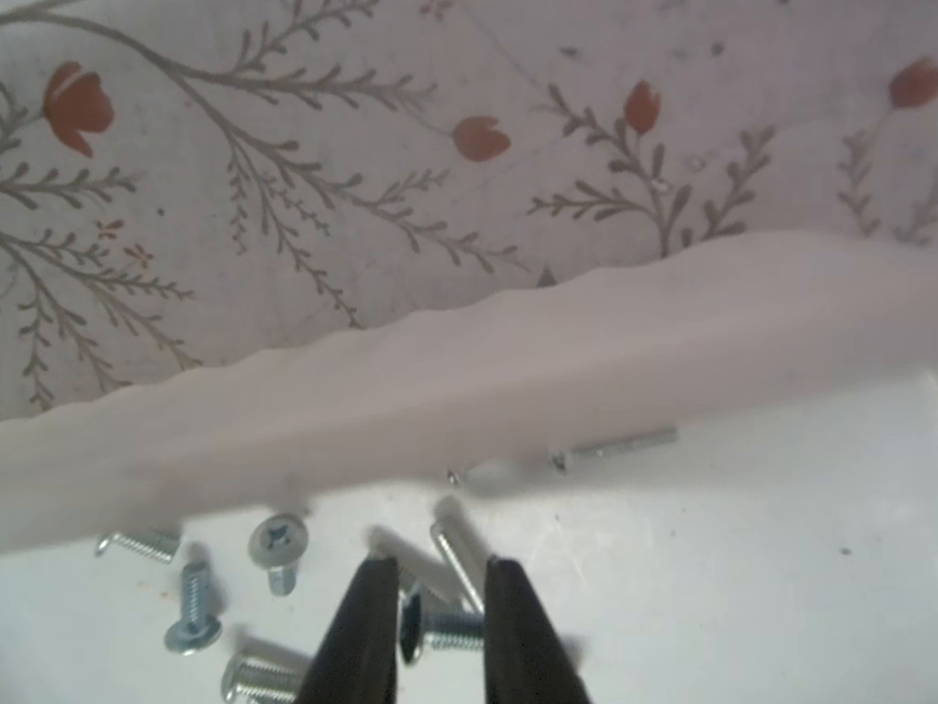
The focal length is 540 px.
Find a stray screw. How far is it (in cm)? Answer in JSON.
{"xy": [158, 545], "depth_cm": 12.3}
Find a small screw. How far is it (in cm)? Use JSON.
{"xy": [254, 680], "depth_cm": 13.2}
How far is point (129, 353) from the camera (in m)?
0.12
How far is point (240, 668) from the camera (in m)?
0.13
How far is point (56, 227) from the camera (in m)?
0.12
